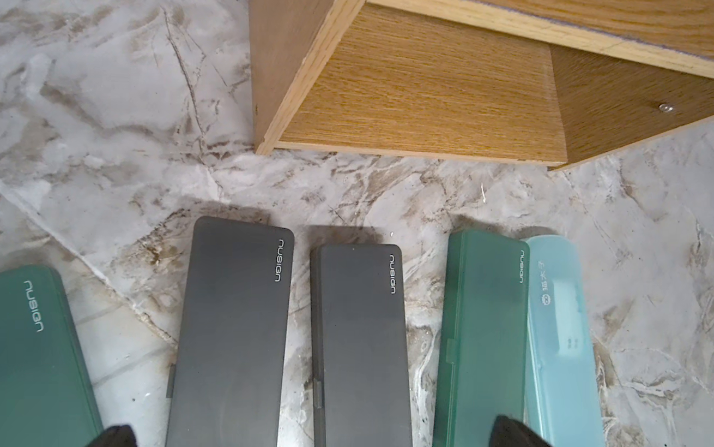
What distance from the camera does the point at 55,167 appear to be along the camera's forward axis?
21.6 cm

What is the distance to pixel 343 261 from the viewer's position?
0.268 meters

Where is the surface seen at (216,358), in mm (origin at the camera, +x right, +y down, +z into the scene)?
(-89, 79, 219)

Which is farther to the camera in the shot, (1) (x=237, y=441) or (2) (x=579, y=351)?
(2) (x=579, y=351)

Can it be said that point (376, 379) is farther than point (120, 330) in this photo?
Yes

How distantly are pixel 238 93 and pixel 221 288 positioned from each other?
0.469 ft

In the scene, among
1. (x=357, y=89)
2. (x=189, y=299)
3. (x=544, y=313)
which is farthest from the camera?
(x=544, y=313)

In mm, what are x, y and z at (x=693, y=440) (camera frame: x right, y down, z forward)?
(371, 226, 452)

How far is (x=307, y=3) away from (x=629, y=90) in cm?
31.4

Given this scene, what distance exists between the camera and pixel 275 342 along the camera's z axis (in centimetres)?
23.7

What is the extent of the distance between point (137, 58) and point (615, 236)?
49.9cm

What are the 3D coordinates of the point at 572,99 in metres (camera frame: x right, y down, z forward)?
(0.207, -0.113, 0.392)

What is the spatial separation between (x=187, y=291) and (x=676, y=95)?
1.277ft

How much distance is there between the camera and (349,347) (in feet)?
0.849

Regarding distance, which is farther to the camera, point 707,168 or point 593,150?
point 707,168

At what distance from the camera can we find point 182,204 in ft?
0.811

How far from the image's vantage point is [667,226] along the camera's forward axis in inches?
19.37

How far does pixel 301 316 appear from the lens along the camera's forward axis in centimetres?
27.3

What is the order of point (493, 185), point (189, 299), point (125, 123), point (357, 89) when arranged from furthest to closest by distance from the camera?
point (493, 185), point (357, 89), point (125, 123), point (189, 299)

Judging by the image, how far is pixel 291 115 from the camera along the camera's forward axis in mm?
219

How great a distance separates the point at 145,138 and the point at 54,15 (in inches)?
3.78

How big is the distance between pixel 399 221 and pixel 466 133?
98 mm

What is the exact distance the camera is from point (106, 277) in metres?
0.220
